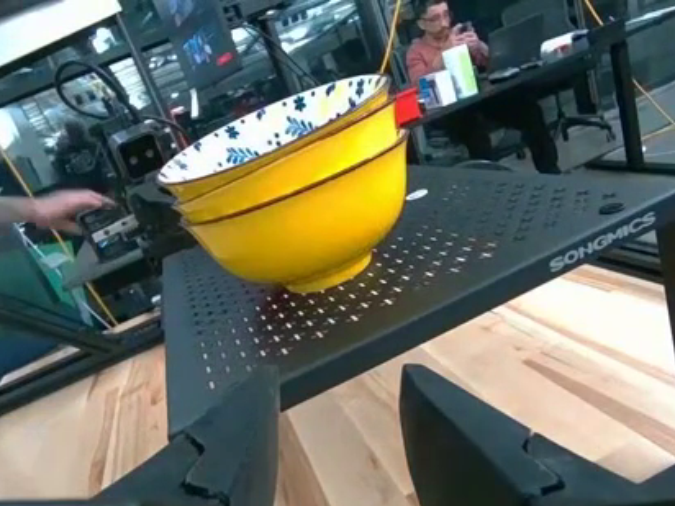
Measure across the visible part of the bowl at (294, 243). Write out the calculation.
Physical size ≈ 8.8 cm
Edge pixels: (227, 269), (403, 193)
Size in pixels = √((403 - 227)² + (269 - 193)²) = 192 px
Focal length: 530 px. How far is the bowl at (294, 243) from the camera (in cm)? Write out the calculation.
Depth = focal length × physical size / size in pixels = 530 × 8.8 / 192 = 24.3 cm
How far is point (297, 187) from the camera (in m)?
0.211
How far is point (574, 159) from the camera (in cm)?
383.3
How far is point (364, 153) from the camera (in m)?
0.217
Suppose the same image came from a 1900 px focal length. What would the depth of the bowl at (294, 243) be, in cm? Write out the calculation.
Depth = focal length × physical size / size in pixels = 1900 × 8.8 / 192 = 87.1 cm
